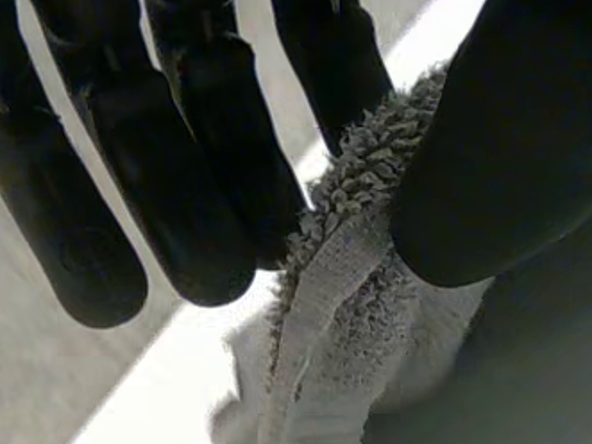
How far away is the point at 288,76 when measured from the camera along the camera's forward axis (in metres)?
0.769

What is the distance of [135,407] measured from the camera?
1.718 ft

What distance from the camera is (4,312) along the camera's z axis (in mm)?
560

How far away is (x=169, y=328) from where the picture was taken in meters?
0.621

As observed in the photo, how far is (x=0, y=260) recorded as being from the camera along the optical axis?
1.855 feet

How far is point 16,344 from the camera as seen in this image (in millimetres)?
561

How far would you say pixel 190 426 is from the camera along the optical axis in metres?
0.430

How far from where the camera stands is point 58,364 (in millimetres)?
577
